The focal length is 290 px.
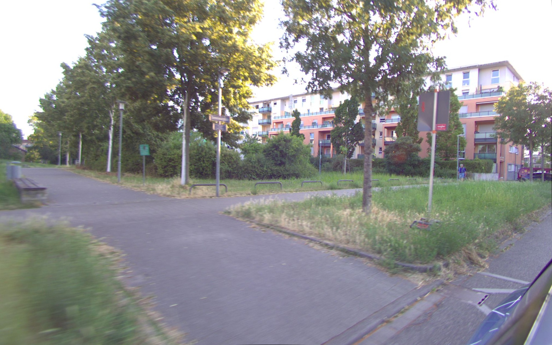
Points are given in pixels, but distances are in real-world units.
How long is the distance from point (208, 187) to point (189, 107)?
3.80 meters

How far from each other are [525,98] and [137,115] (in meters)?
28.1

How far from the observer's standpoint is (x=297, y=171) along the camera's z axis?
21285 mm

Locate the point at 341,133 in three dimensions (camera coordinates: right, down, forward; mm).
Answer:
(11242, -5591, 46231)

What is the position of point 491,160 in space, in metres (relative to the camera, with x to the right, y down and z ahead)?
(26.40, -0.99, 34.37)

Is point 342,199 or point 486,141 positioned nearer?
point 342,199

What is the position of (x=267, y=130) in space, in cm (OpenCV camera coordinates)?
(-112, -947, 7189)

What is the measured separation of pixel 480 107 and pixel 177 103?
46.0 metres

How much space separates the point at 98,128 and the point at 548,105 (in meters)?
34.9

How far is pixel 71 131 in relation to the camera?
31.0 metres

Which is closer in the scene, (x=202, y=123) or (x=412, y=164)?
(x=202, y=123)

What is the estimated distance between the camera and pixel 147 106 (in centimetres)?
1297

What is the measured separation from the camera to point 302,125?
59837 millimetres

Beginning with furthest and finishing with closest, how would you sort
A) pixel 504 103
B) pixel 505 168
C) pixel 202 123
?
pixel 505 168 → pixel 504 103 → pixel 202 123

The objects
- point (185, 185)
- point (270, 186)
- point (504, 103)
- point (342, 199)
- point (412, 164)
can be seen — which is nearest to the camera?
point (342, 199)

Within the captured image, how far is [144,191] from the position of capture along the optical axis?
11.6m

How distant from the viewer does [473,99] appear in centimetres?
4207

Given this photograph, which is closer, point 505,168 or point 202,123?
point 202,123

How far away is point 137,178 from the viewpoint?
19.3 metres

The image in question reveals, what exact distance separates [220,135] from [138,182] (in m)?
5.26

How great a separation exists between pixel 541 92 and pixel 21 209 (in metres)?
31.5

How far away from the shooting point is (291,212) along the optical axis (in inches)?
271

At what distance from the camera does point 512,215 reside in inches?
299
